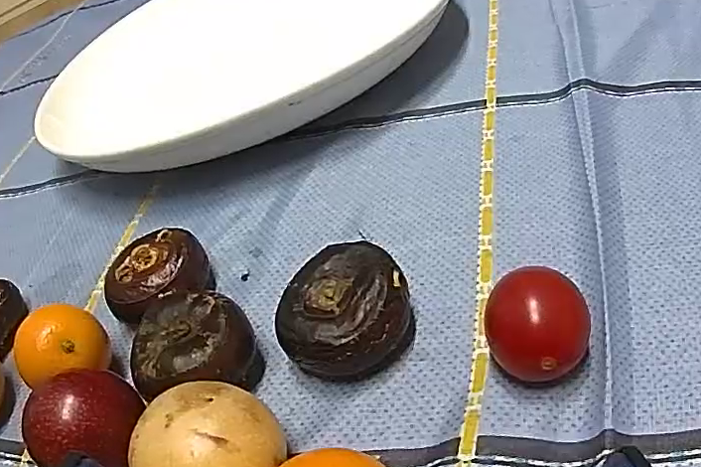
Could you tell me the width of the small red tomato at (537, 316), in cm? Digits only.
2.7
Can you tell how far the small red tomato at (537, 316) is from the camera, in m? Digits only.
0.148
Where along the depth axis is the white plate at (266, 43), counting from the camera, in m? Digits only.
0.350
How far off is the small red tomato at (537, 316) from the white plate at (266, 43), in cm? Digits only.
27.4
